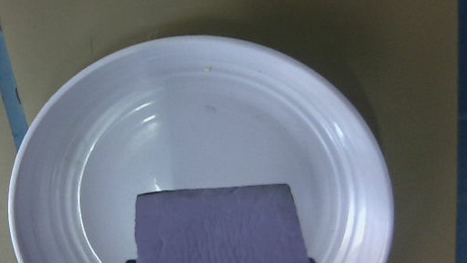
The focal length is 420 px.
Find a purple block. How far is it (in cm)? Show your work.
Pixel: (216, 247)
Edges: (138, 252), (303, 241)
Size in the image = sqrt((303 - 138)^2 + (252 - 241)^2) = 165 px
Physical size ≈ 5.2 cm
Distance = focal length * physical size / size in the image = 420 * 5.2 / 165 = 13.2 cm
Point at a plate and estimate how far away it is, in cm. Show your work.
Pixel: (182, 112)
Edges: (9, 191), (382, 160)
Size in the image = sqrt((382 - 9)^2 + (191 - 160)^2) = 374 px
Physical size ≈ 18.8 cm
Distance = focal length * physical size / size in the image = 420 * 18.8 / 374 = 21.1 cm
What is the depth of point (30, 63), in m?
0.225
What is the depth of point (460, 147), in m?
0.226
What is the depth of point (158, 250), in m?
0.130
